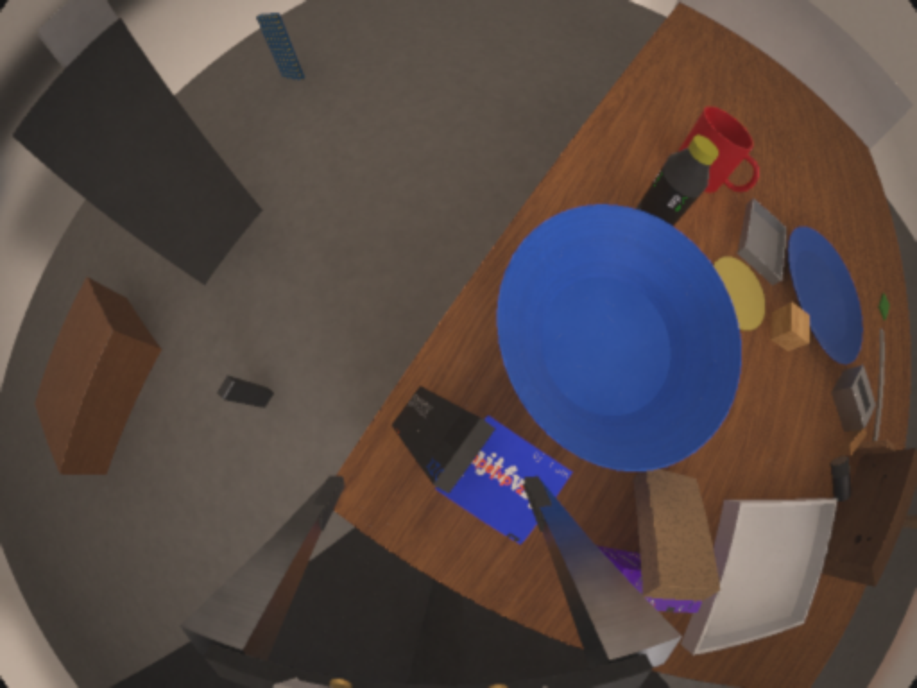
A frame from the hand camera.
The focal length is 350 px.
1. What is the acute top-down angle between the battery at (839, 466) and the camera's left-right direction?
around 75 deg
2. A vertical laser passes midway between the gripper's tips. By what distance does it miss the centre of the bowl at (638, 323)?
around 20.0 cm
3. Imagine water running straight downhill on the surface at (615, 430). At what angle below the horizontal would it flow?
around 54 deg
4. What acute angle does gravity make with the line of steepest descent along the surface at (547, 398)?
around 36 deg
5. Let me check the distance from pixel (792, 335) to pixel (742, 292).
around 9.2 cm
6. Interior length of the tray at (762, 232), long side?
around 11.4 cm
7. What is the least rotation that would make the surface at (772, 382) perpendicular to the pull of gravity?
around 0 deg
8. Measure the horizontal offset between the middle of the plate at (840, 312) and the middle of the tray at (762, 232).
around 16.5 cm
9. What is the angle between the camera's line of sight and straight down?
around 15 deg
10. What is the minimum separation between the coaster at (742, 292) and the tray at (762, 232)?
around 1.2 cm
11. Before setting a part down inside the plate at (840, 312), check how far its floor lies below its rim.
around 1.9 cm
